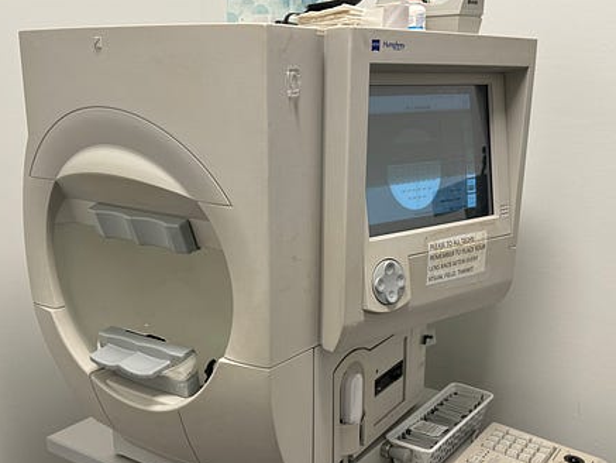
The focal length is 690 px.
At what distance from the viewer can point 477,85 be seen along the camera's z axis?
3.38 feet

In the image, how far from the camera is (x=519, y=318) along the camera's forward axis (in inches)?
54.3

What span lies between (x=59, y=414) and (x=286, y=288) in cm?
95

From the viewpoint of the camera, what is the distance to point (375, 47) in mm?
809

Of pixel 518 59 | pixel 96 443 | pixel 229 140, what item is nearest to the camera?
pixel 229 140

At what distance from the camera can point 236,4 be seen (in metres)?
1.07

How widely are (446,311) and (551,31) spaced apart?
23.0 inches

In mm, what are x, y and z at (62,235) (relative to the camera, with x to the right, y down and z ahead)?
(-369, 6, 1051)

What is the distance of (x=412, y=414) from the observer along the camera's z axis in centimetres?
119

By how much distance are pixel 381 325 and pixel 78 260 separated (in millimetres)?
478

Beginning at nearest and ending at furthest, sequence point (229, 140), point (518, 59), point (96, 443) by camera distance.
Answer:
1. point (229, 140)
2. point (518, 59)
3. point (96, 443)

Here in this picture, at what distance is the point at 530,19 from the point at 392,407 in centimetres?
74

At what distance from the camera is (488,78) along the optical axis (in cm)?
104

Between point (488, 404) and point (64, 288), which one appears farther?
point (488, 404)

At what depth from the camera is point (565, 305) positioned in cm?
132

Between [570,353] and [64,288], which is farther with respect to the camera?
[570,353]

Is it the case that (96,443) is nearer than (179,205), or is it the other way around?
(179,205)

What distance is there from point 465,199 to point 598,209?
0.38 metres

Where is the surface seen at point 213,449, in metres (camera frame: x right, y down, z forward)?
(-0.13, 0.29, 0.91)

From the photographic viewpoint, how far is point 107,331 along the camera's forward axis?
1.03 m

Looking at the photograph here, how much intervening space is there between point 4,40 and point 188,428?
0.85 metres

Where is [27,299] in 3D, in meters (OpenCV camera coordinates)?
(-0.58, 0.14, 1.44)

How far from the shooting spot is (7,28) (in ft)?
4.39
